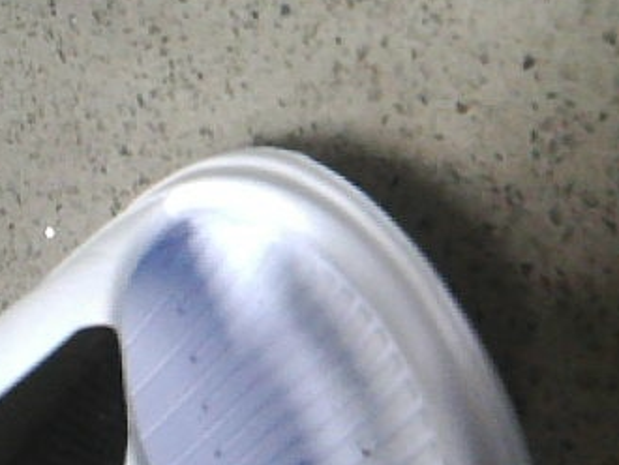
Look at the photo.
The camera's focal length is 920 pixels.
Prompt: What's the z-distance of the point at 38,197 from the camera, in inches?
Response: 9.1in from the camera.

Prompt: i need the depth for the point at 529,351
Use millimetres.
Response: Its depth is about 141mm.

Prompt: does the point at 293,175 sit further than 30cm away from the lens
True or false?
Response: False.

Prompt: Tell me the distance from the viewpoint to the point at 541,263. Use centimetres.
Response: That's 13.9cm.

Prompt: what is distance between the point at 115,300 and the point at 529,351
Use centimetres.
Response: Straight line: 6.6cm.

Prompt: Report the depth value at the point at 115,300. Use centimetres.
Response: About 15.3cm from the camera.

